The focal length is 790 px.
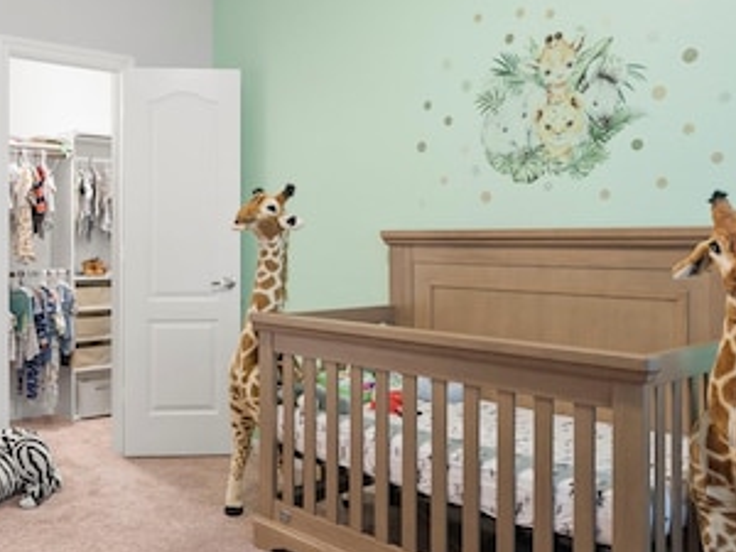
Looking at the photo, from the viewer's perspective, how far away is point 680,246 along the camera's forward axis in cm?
250

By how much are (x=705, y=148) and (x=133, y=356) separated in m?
2.55

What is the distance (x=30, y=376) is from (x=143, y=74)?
6.05 feet

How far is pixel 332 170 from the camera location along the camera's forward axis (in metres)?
3.61

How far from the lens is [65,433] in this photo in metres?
4.19

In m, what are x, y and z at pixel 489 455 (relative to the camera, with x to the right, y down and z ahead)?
(0.31, 0.48, 2.22)

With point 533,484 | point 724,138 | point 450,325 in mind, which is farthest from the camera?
point 450,325

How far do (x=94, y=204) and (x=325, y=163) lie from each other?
1811 millimetres

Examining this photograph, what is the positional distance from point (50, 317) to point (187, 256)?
1.15m

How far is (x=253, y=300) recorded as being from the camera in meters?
2.96

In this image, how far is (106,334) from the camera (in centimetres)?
469

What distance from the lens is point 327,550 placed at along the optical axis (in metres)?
2.47

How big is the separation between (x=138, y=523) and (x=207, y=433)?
1.02 metres

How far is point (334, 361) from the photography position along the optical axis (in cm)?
250

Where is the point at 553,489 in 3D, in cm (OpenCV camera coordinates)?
(43, 51, 203)

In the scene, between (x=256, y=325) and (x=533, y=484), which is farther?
(x=256, y=325)

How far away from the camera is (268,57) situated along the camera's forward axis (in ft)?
12.7

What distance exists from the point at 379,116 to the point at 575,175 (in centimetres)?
94

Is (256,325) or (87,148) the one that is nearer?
(256,325)

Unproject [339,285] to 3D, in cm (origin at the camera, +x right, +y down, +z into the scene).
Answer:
(-14, 4, 360)

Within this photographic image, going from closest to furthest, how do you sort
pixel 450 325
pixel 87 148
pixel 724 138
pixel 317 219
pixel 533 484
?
pixel 533 484
pixel 724 138
pixel 450 325
pixel 317 219
pixel 87 148

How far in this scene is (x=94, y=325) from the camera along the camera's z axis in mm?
4645

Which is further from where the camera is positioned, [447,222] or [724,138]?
[447,222]
